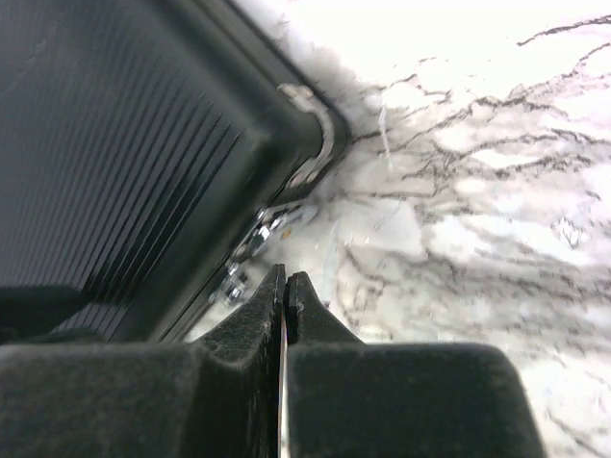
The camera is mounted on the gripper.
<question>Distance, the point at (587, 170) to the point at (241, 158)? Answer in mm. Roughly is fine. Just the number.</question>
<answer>120</answer>
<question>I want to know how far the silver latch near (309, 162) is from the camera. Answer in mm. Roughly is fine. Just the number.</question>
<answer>138</answer>
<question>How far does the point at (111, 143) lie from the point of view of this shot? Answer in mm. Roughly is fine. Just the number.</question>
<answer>159</answer>
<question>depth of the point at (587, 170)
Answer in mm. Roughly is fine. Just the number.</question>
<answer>130</answer>
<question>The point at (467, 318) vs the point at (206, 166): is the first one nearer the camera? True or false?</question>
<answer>False</answer>
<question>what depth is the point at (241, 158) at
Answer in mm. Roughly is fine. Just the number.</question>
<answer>126</answer>
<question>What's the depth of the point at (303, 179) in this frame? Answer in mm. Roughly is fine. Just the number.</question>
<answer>149</answer>
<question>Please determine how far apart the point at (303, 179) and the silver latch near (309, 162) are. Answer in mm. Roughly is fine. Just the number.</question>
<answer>13</answer>
